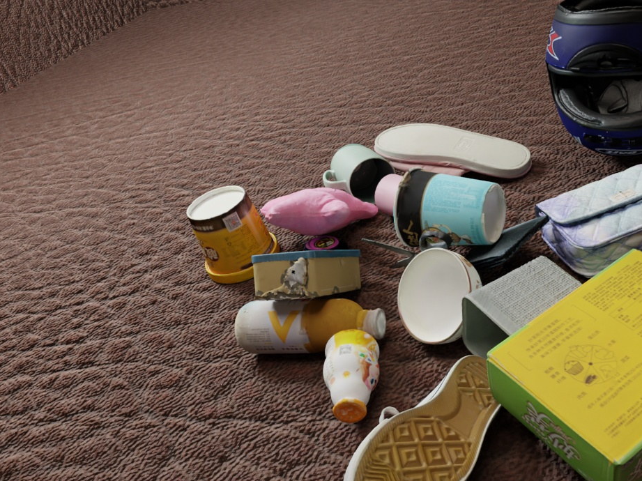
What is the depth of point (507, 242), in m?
0.827
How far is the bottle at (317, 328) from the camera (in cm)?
79.6
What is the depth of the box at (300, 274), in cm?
83.1
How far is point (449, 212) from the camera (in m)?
0.777
